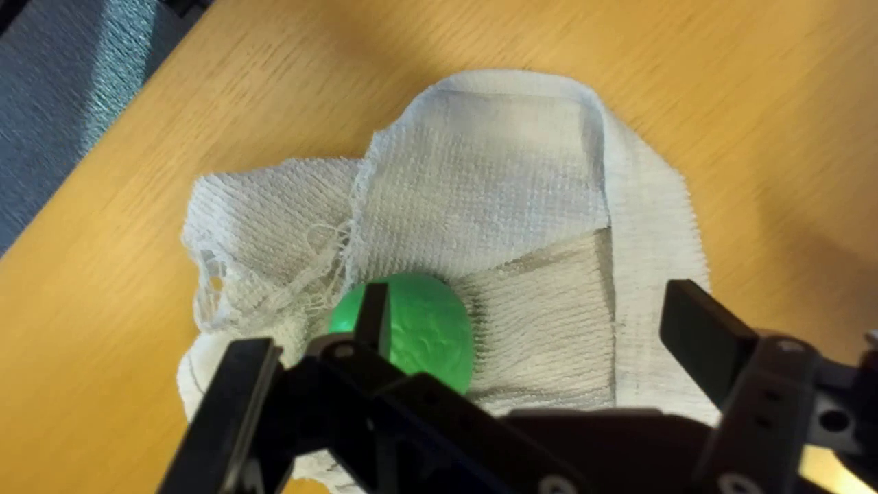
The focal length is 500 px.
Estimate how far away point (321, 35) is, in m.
0.298
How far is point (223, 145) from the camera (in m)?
0.314
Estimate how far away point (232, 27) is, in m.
0.302
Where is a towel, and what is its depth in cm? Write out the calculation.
Location: (507, 194)
Edges: (183, 242), (701, 247)
Size in pixels = sqrt((701 - 183)^2 + (247 - 242)^2) = 518 px
True size ≈ 29.8 cm
Distance from the camera = focal length * true size / size in pixels = 500 * 29.8 / 518 = 28.8 cm
